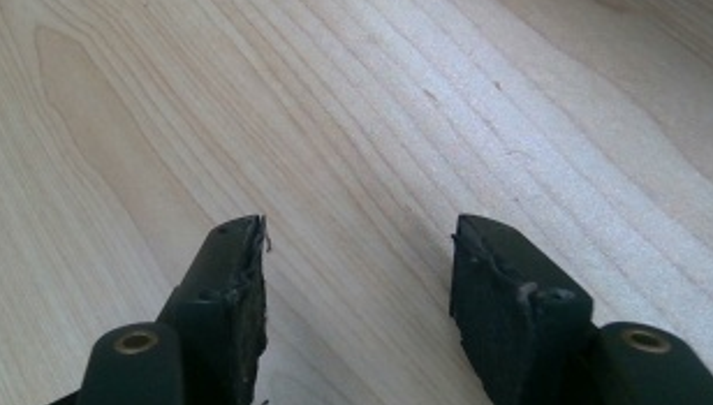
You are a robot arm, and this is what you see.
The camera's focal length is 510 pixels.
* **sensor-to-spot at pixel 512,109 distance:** 134 mm.
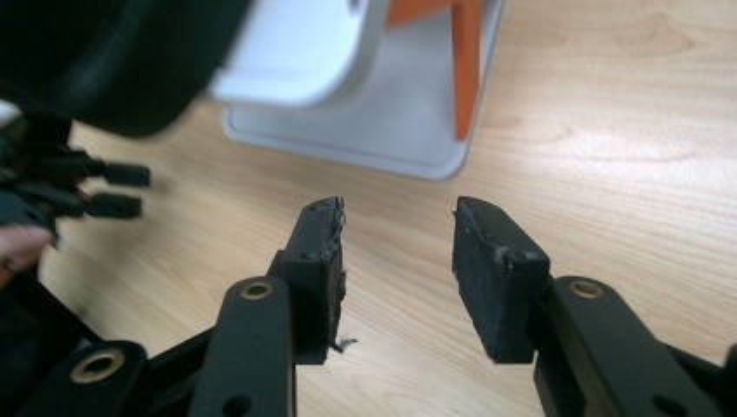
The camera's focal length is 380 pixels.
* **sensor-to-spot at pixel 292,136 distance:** 333 mm.
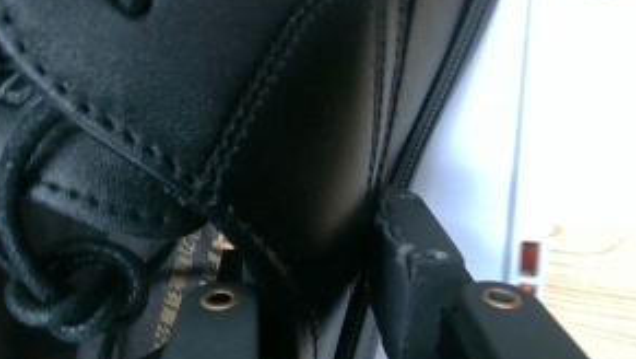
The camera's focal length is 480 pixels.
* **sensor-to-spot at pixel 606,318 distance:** 283 mm.
